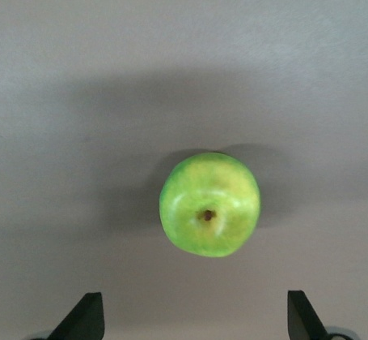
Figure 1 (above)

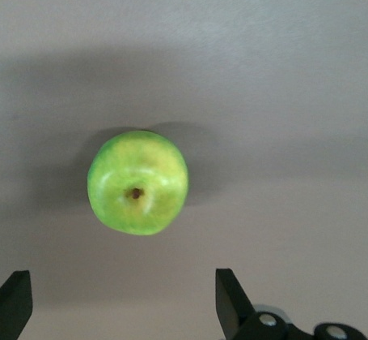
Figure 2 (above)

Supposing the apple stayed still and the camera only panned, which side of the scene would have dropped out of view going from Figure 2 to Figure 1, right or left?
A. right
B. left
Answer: A
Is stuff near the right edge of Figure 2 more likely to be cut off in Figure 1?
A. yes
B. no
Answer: A
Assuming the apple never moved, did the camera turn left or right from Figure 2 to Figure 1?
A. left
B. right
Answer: A
